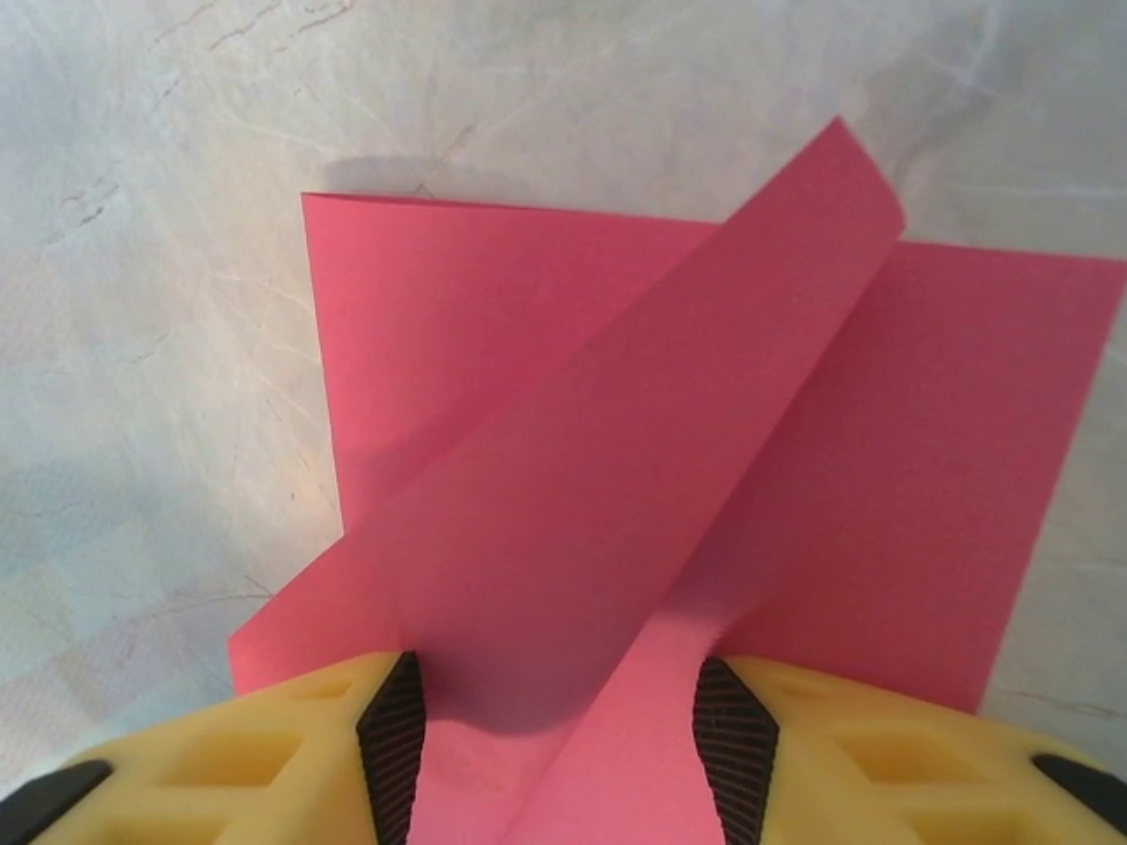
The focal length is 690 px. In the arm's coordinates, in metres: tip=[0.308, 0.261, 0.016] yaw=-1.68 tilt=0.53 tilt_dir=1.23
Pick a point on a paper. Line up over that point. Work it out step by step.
Paper: at (557, 386)
Where the gripper would land: (566, 686)
Offset right in the picture ~ 0.000 m
Offset up in the picture ~ 0.041 m
Picture right, in the arm's axes = (cos(yaw), sin(yaw)) = (cos(-1.68), sin(-1.68)) = (-0.109, -0.994)
Picture up, in the arm's axes = (-sin(yaw), cos(yaw)) = (0.994, -0.109)
Move = offset right * picture right + offset up * picture up = 0.000 * (-0.109, -0.994) + 0.041 * (0.994, -0.109) = (0.041, -0.004) m
New position = tip + move = (0.308, 0.261) + (0.041, -0.004) = (0.349, 0.257) m
Length of the move = sqrt(0.041**2 + (-0.004)**2) = 0.041 m
Lined up to begin with (within 0.02 m)? 0.041 >= 0.02, so no
